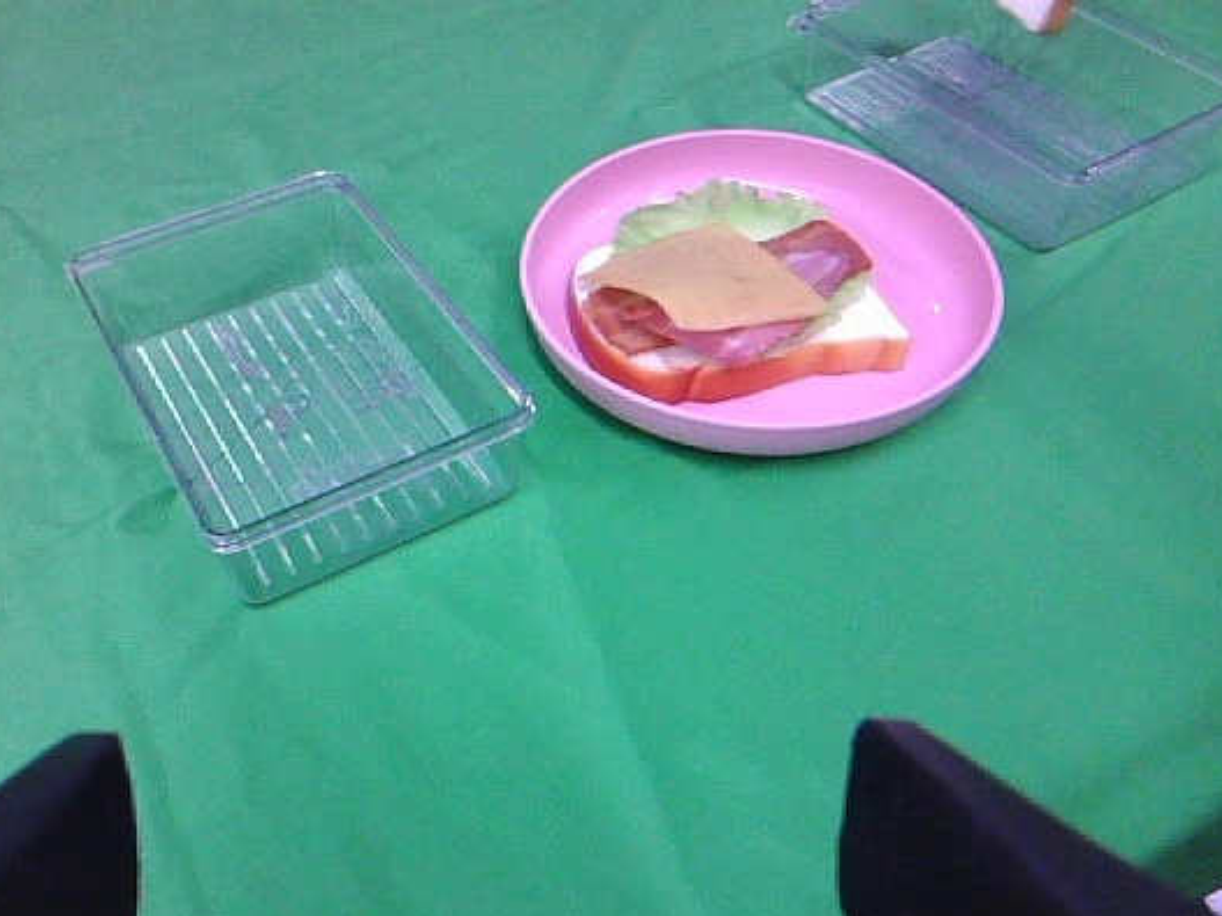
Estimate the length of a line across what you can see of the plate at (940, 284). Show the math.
Actual size ≈ 20.8 cm
Edges: (522, 292), (1002, 292)
Size in the image = 1002 − 522 = 480 px
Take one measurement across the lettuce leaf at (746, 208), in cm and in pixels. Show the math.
Actual size ≈ 9.2 cm
Edges: (622, 218), (814, 203)
Size in the image = √((814 − 622)² + (218 − 203)²) = 193 px
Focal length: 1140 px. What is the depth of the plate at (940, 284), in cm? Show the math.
Depth = focal length × actual size / size in the image = 1140 × 20.8 / 480 = 49.4 cm
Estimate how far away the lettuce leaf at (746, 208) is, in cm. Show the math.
Depth = focal length × actual size / size in the image = 1140 × 9.2 / 193 = 54.3 cm
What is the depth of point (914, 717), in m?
0.399
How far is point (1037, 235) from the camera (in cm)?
56.1
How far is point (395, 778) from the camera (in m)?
0.389
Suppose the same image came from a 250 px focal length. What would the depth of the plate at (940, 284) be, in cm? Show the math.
Depth = focal length × actual size / size in the image = 250 × 20.8 / 480 = 10.8 cm
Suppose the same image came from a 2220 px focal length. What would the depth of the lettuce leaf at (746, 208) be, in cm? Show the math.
Depth = focal length × actual size / size in the image = 2220 × 9.2 / 193 = 105.8 cm
